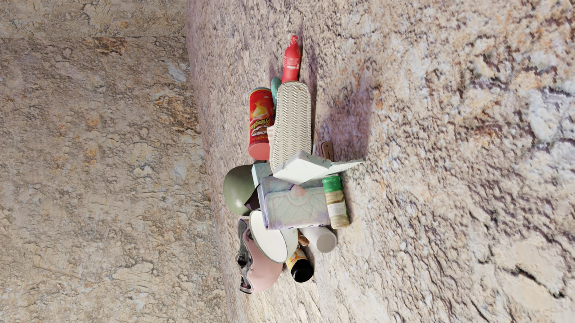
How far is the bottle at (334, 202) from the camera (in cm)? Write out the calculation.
Opposite edges: (330, 175), (341, 228)
True size across the line of sight ~ 11.3 cm
Size in pixels = sqrt((341 - 330)**2 + (228 - 175)**2) = 54 px
Focal length ~ 410 px
Depth = focal length * true size / size in pixels = 410 * 11.3 / 54 = 85.8 cm
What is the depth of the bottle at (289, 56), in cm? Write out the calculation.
Opposite edges: (295, 35), (289, 81)
True size across the line of sight ~ 11.8 cm
Size in pixels = sqrt((295 - 289)**2 + (81 - 35)**2) = 46 px
Depth = focal length * true size / size in pixels = 410 * 11.8 / 46 = 105.2 cm
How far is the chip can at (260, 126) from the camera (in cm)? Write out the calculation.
Opposite edges: (262, 87), (260, 160)
True size across the line of sight ~ 21.6 cm
Size in pixels = sqrt((262 - 260)**2 + (160 - 87)**2) = 73 px
Depth = focal length * true size / size in pixels = 410 * 21.6 / 73 = 121.3 cm
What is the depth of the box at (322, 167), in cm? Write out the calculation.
Opposite edges: (281, 179), (360, 158)
True size across the line of sight ~ 16.9 cm
Size in pixels = sqrt((360 - 281)**2 + (179 - 158)**2) = 82 px
Depth = focal length * true size / size in pixels = 410 * 16.9 / 82 = 84.5 cm
